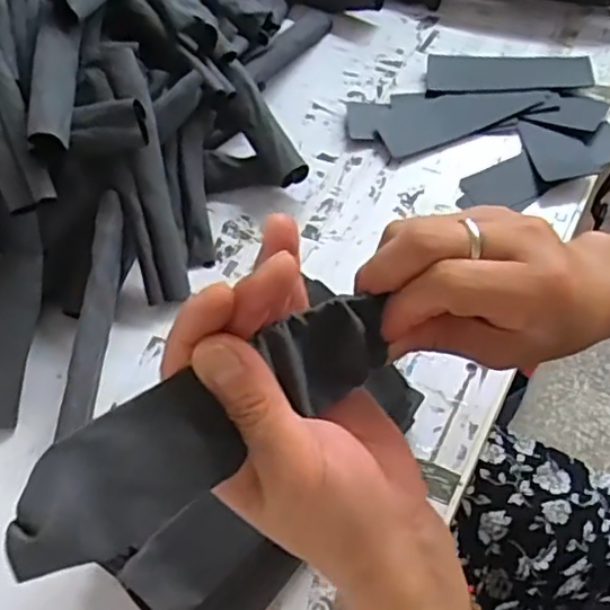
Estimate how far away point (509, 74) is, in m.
0.642
